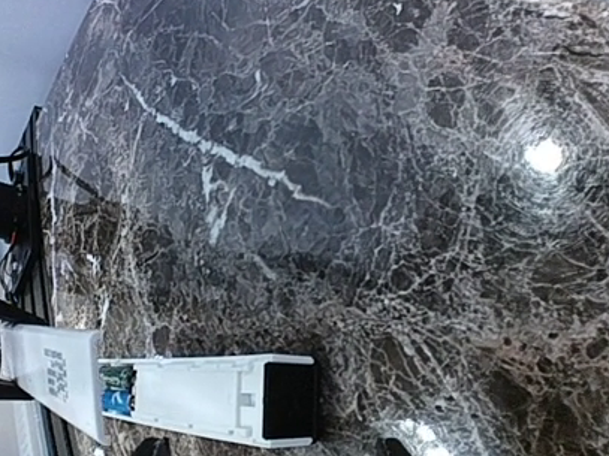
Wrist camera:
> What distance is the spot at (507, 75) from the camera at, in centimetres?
13.8
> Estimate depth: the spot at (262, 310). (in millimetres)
195
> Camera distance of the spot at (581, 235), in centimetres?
11.5
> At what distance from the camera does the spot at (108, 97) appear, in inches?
15.5
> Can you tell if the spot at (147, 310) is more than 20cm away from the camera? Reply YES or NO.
YES
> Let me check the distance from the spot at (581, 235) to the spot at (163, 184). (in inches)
8.8
